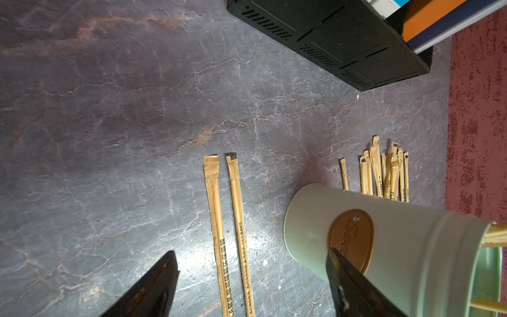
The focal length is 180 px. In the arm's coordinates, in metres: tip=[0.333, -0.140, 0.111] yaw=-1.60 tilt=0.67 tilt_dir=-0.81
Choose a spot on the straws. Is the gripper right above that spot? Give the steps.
Straws: at (216, 209)
Where the gripper would land: (203, 209)
Error right in the image ≈ 0.012 m
Error up in the image ≈ -0.001 m
Image right, in the arm's axes = (cos(yaw), sin(yaw)) = (cos(-1.60), sin(-1.60)) = (-0.029, -1.000)
Image up, in the arm's axes = (-sin(yaw), cos(yaw)) = (1.000, -0.029)
Move = error right × image right + error up × image up = 0.012 × (-0.029, -1.000) + (-0.001) × (1.000, -0.029) = (-0.001, -0.012) m
Goal = tip + move = (0.333, -0.140) + (-0.001, -0.012) = (0.332, -0.152) m
Length of the move = √((-0.001)² + (-0.012)²) = 0.012 m
Lined up (within 0.02 m)? 0.012 < 0.02, so yes
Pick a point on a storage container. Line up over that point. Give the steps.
Storage container: at (406, 247)
Where the gripper would land: (203, 209)
Error right in the image ≈ 0.114 m
Error up in the image ≈ -0.011 m
Image right, in the arm's axes = (cos(yaw), sin(yaw)) = (cos(-1.60), sin(-1.60)) = (-0.029, -1.000)
Image up, in the arm's axes = (-sin(yaw), cos(yaw)) = (1.000, -0.029)
Move = error right × image right + error up × image up = 0.114 × (-0.029, -1.000) + (-0.011) × (1.000, -0.029) = (-0.014, -0.114) m
Goal = tip + move = (0.333, -0.140) + (-0.014, -0.114) = (0.319, -0.254) m
Length of the move = √((-0.014)² + (-0.114)²) = 0.115 m
Lined up to begin with (within 0.02 m)? 0.115 ≥ 0.02, so no
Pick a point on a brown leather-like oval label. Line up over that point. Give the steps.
Brown leather-like oval label: at (353, 235)
Where the gripper would land: (203, 209)
Error right in the image ≈ 0.109 m
Error up in the image ≈ -0.015 m
Image right, in the arm's axes = (cos(yaw), sin(yaw)) = (cos(-1.60), sin(-1.60)) = (-0.029, -1.000)
Image up, in the arm's axes = (-sin(yaw), cos(yaw)) = (1.000, -0.029)
Move = error right × image right + error up × image up = 0.109 × (-0.029, -1.000) + (-0.015) × (1.000, -0.029) = (-0.018, -0.109) m
Goal = tip + move = (0.333, -0.140) + (-0.018, -0.109) = (0.315, -0.249) m
Length of the move = √((-0.018)² + (-0.109)²) = 0.110 m
Lined up to begin with (within 0.02 m)? 0.110 ≥ 0.02, so no
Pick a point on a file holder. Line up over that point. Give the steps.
File holder: at (342, 36)
Where the gripper would land: (203, 209)
Error right in the image ≈ 0.137 m
Error up in the image ≈ 0.175 m
Image right, in the arm's axes = (cos(yaw), sin(yaw)) = (cos(-1.60), sin(-1.60)) = (-0.029, -1.000)
Image up, in the arm's axes = (-sin(yaw), cos(yaw)) = (1.000, -0.029)
Move = error right × image right + error up × image up = 0.137 × (-0.029, -1.000) + 0.175 × (1.000, -0.029) = (0.171, -0.142) m
Goal = tip + move = (0.333, -0.140) + (0.171, -0.142) = (0.504, -0.282) m
Length of the move = √(0.171² + (-0.142)²) = 0.222 m
Lined up to begin with (within 0.02 m)? 0.222 ≥ 0.02, so no
